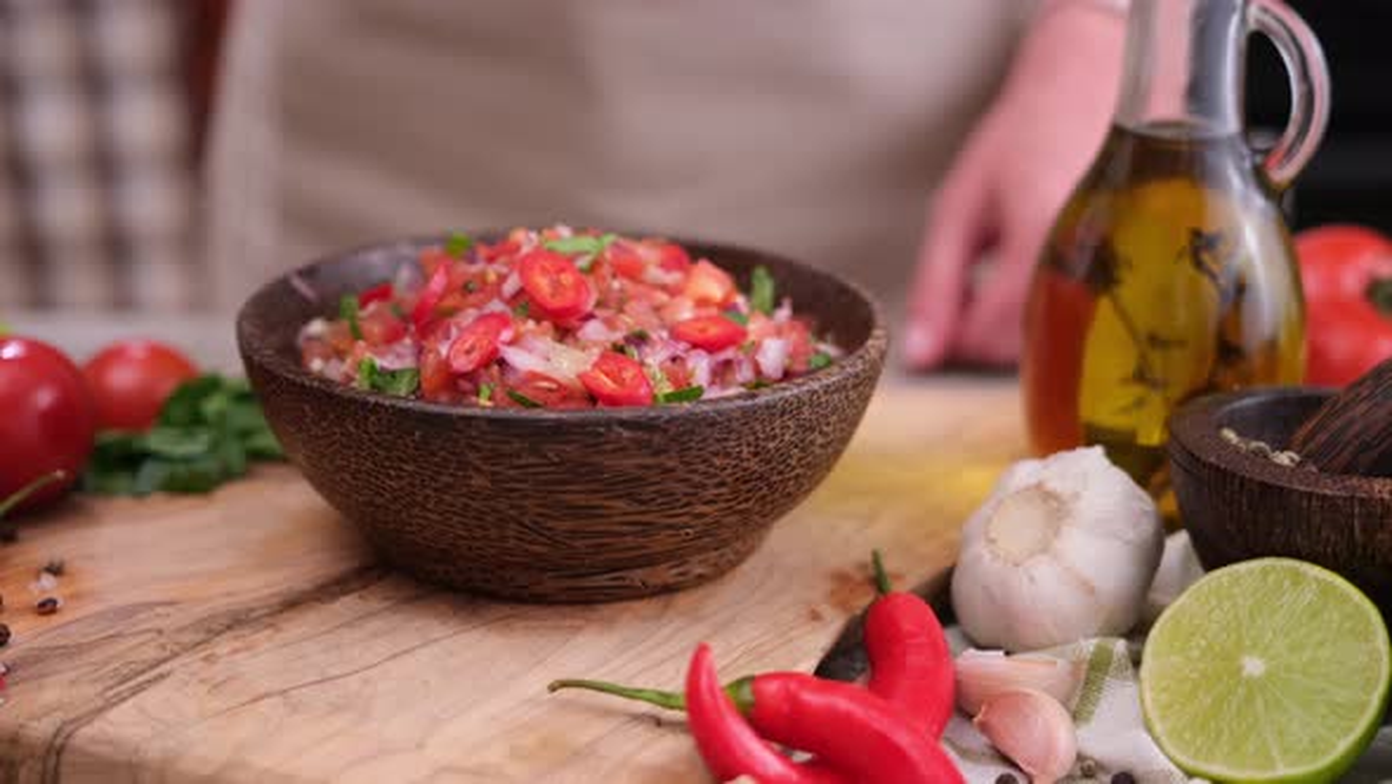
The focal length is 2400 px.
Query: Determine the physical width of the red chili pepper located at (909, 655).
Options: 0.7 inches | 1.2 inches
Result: 0.7 inches
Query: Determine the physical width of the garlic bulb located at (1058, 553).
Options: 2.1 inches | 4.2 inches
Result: 2.1 inches
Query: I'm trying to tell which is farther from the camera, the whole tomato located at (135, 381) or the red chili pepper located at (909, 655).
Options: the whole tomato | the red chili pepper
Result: the whole tomato
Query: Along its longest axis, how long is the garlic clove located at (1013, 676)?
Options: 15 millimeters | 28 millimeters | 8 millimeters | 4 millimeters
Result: 28 millimeters
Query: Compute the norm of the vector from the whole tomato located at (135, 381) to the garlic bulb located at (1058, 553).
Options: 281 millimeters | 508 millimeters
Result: 281 millimeters
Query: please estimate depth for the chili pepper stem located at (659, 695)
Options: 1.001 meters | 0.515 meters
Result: 0.515 meters
